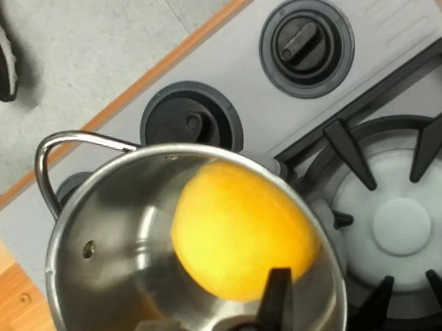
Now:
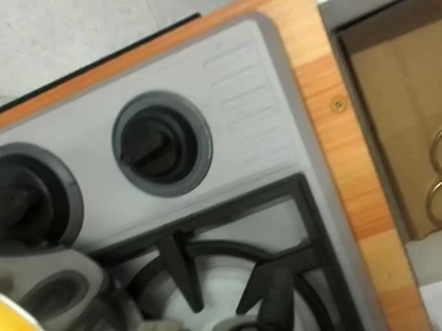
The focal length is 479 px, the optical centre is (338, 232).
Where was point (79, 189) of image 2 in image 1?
[235, 112]
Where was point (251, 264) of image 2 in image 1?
[414, 134]
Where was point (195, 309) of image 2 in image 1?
[370, 187]
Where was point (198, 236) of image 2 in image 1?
[353, 127]
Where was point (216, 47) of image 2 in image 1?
out of view
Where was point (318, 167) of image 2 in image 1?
out of view
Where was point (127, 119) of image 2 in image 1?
[272, 31]
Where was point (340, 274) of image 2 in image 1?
out of view
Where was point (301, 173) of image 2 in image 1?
out of view
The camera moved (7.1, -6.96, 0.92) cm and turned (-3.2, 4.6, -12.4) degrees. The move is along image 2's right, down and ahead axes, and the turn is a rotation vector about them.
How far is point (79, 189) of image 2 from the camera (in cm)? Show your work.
Match in image 1: (235, 112)
Lens distortion: small
With the camera's turn undone = (235, 112) rotated by (3.2, -4.6, 12.4) degrees = (225, 56)
Disparity in x = 225 - 79 = 146 px
Pixels from centre = 225 - 338 = -113 px
Depth = (focal length × move right - pixels from centre × move ahead) / disparity = (479 × 7.1 - (-113) × 0.92) / 146 = (3400.9 - (-103.96)) / 146 = 3504.86 / 146 = 24.0 cm
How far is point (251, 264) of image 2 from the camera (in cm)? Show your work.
Match in image 1: (414, 134)
Lens distortion: small
With the camera's turn undone = (414, 134) rotated by (3.2, -4.6, 12.4) degrees = (398, 122)
Disparity in x = 398 - 251 = 147 px
Pixels from centre = 398 - 338 = 60 px
Depth = (focal length × move right - pixels from centre × move ahead) / disparity = (479 × 7.1 - 60 × 0.92) / 147 = (3400.9 - 55.2) / 147 = 3345.7 / 147 = 22.8 cm
